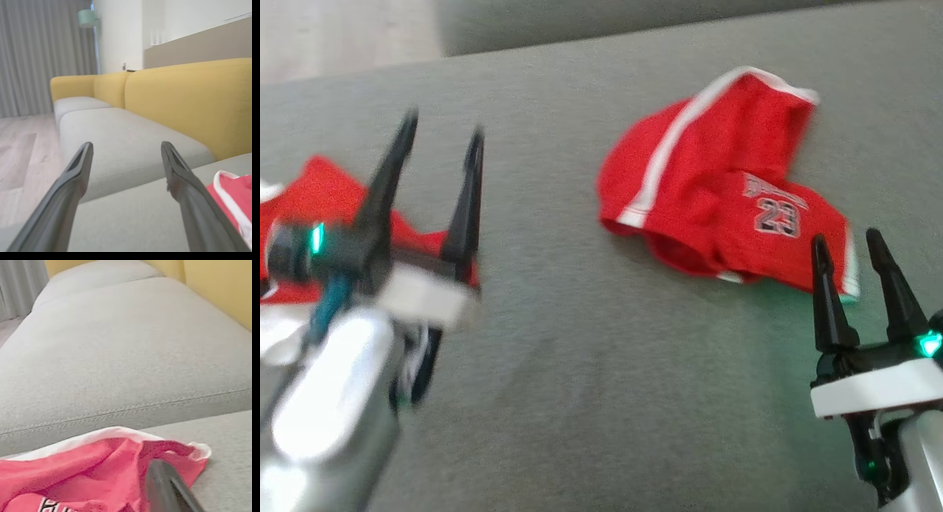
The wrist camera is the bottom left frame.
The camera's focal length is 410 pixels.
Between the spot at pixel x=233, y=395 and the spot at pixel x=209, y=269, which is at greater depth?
the spot at pixel x=209, y=269
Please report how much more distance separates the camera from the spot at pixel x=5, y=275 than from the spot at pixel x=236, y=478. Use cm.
320.6cm
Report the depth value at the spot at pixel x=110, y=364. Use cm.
66.6cm
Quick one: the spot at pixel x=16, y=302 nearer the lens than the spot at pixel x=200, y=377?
no
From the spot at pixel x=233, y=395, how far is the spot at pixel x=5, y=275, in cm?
329.5cm
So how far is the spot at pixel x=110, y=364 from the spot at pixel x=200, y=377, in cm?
14.3cm
